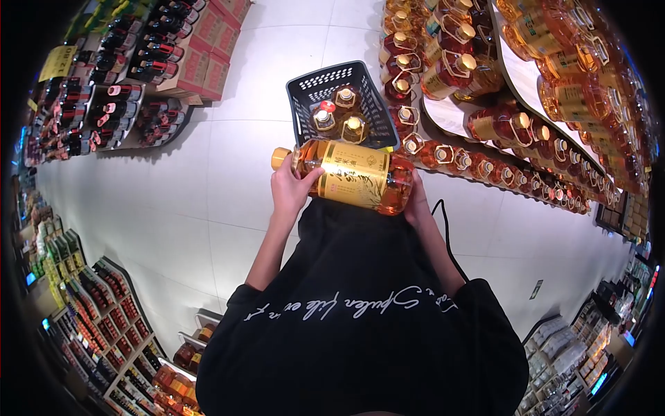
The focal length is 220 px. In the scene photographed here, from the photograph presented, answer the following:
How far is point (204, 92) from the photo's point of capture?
109.8 centimetres

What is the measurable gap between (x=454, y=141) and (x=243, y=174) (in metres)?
1.66

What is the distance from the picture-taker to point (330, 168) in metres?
0.45

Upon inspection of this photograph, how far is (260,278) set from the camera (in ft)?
1.31

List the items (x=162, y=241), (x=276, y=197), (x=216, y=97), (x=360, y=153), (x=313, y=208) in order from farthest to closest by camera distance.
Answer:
1. (x=162, y=241)
2. (x=216, y=97)
3. (x=313, y=208)
4. (x=360, y=153)
5. (x=276, y=197)

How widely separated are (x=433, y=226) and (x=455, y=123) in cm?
65.5

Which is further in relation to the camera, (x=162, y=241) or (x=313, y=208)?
(x=162, y=241)

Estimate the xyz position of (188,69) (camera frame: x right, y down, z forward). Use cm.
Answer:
(-92.1, -86.8, 85.1)

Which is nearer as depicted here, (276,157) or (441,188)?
(276,157)

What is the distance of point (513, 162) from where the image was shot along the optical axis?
1.18m

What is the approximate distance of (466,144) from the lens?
1.16 metres

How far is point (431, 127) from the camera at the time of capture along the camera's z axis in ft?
4.03

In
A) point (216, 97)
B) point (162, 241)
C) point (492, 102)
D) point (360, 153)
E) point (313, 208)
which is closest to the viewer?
point (360, 153)

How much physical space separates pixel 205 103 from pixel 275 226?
154.1 cm

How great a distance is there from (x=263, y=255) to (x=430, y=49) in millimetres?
965

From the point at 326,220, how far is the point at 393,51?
1064mm

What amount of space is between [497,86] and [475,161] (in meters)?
0.65

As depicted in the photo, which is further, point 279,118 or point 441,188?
point 279,118

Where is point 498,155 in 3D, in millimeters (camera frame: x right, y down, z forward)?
(1134, -395, 1166)

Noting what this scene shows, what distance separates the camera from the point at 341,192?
468mm

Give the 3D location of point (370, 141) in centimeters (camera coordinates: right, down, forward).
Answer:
(19.7, -43.5, 127.3)

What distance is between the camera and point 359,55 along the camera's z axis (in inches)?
47.40

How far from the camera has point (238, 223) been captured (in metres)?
1.90
